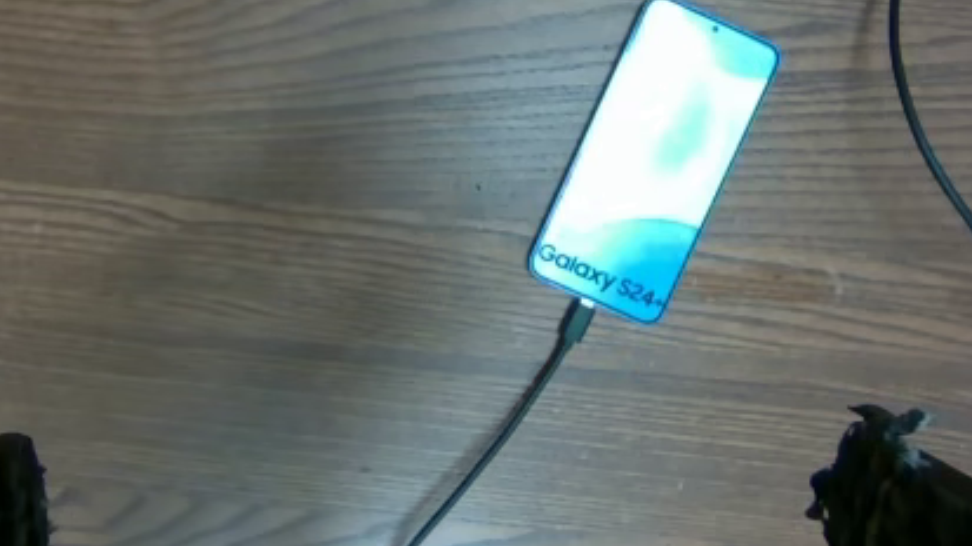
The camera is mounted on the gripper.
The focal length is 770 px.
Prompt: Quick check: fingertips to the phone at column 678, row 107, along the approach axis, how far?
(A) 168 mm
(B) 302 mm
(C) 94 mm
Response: B

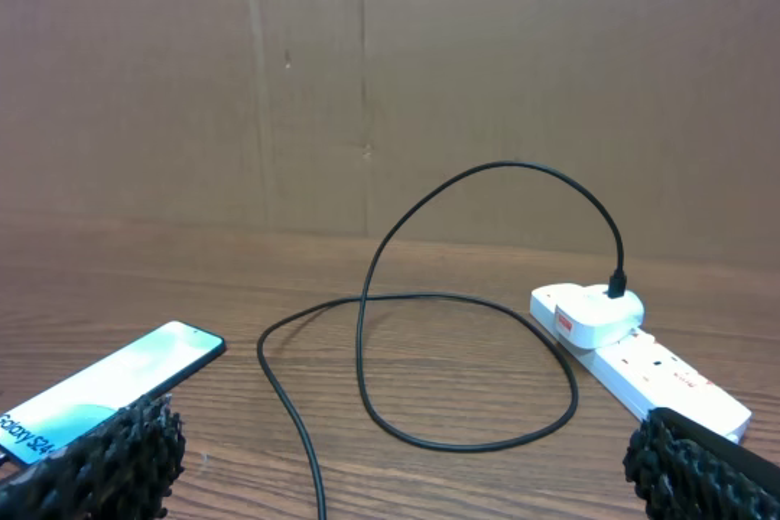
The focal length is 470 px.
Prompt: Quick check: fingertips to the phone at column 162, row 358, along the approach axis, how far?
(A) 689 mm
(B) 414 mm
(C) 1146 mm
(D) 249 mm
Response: D

